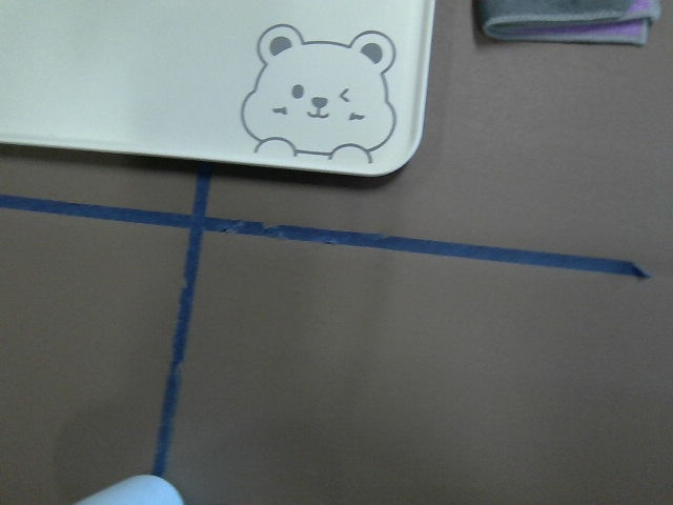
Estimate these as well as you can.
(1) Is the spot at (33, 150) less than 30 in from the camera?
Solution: yes
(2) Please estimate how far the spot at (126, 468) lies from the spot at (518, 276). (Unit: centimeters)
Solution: A straight line from the spot at (126, 468) to the spot at (518, 276) would be 30.9 cm long.
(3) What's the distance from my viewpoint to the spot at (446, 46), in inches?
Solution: The spot at (446, 46) sits 14.2 in from the camera.
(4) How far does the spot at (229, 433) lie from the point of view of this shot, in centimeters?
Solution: The camera is separated from the spot at (229, 433) by 34.3 cm.
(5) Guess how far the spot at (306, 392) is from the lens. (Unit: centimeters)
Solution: Along the camera's viewing axis, the spot at (306, 392) is 34.3 cm out.
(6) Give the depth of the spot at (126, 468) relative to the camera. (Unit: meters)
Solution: Relative to the camera, the spot at (126, 468) sits at a depth of 0.344 m.
